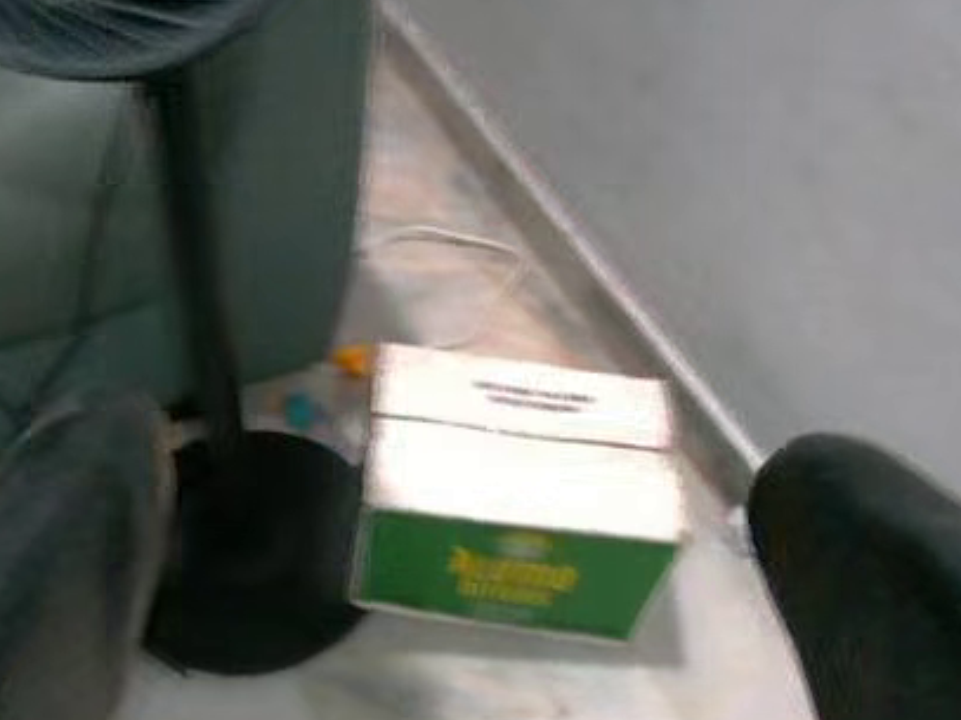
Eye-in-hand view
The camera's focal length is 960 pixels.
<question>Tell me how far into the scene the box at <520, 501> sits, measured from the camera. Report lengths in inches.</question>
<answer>31.8 in.</answer>
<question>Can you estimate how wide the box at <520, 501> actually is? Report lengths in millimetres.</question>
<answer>272 mm.</answer>
